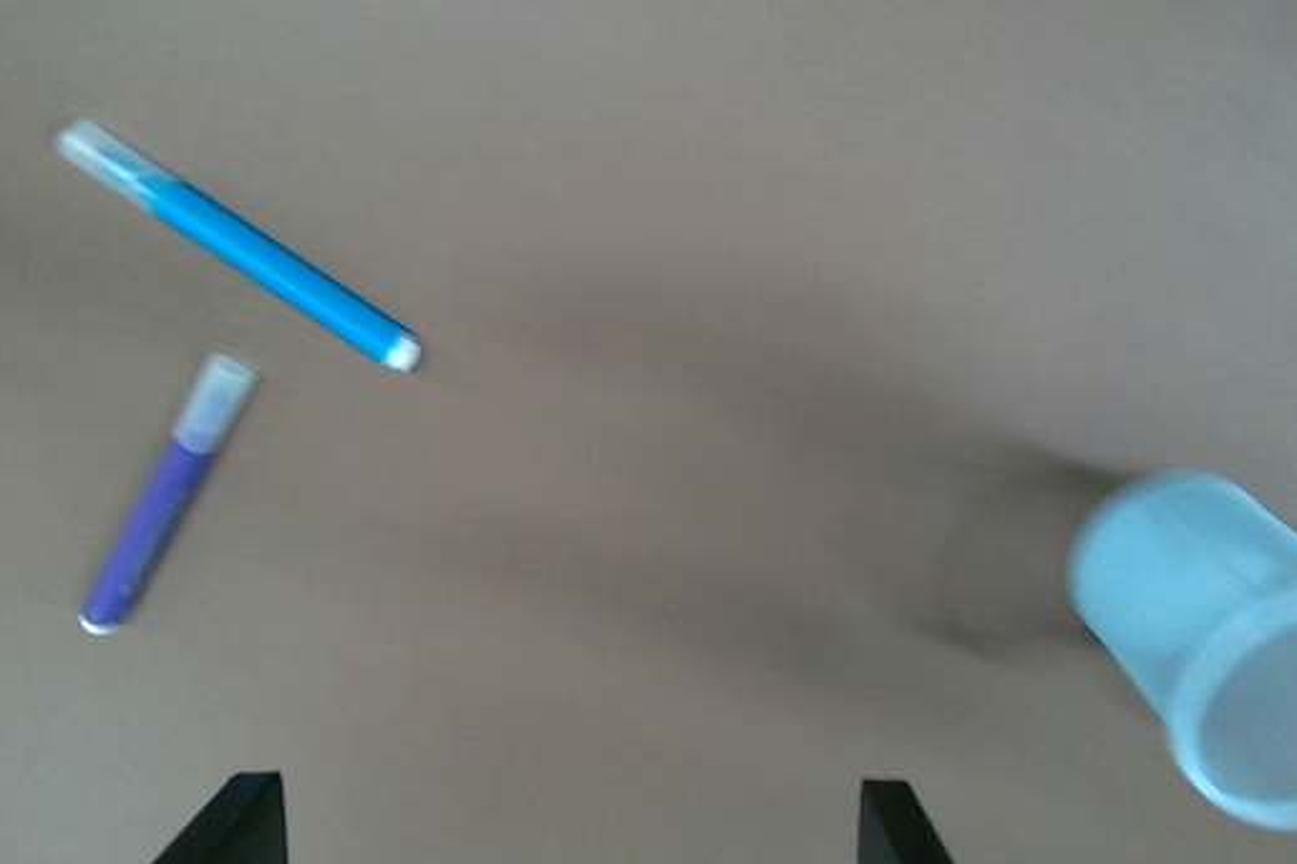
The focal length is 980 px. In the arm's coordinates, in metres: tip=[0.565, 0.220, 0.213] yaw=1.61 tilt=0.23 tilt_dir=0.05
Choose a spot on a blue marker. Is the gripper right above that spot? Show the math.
Blue marker: at (84, 142)
Where the gripper would land: (611, 409)
Error right in the picture ≈ -0.180 m
Error up in the picture ≈ 0.100 m
Picture right, in the arm's axes = (cos(yaw), sin(yaw)) = (cos(1.61), sin(1.61)) = (-0.039, 0.999)
Picture up, in the arm's axes = (-sin(yaw), cos(yaw)) = (-0.999, -0.039)
Move = error right · picture right + error up · picture up = -0.180 · (-0.039, 0.999) + 0.100 · (-0.999, -0.039) = (-0.093, -0.184) m
Goal = tip + move = (0.565, 0.220) + (-0.093, -0.184) = (0.472, 0.036) m
Length of the move = √((-0.093)² + (-0.184)²) = 0.206 m
Lined up (within 0.02 m)? 0.206 ≥ 0.02, so no
